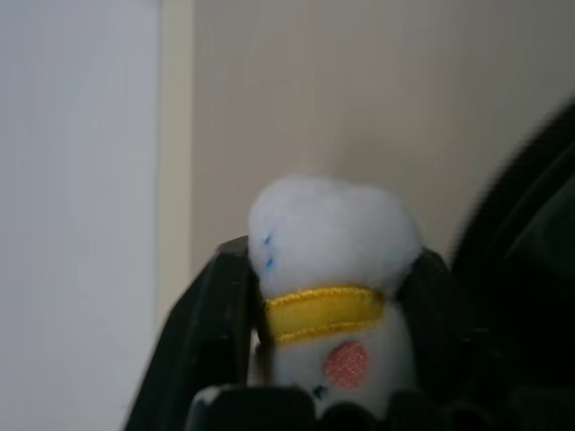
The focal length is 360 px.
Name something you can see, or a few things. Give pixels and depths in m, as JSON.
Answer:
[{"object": "white fluffy tag", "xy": [332, 225], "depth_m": 0.073}]

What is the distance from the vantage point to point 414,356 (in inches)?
2.85

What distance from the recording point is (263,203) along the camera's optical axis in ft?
0.27

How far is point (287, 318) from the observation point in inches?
2.80

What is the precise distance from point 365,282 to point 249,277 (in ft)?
0.08

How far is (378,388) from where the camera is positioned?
7.0cm

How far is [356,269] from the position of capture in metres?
0.07

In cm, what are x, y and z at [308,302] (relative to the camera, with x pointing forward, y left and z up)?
(7.0, -0.4, -1.7)

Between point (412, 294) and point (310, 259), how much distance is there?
0.075ft

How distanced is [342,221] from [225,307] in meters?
0.03

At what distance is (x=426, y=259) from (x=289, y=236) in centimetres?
3.3

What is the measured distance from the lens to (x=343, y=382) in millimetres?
69

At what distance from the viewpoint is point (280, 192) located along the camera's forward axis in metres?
0.08

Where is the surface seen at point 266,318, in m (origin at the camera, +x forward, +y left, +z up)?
(0.075, 0.005, -0.022)

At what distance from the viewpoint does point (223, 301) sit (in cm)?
6.6
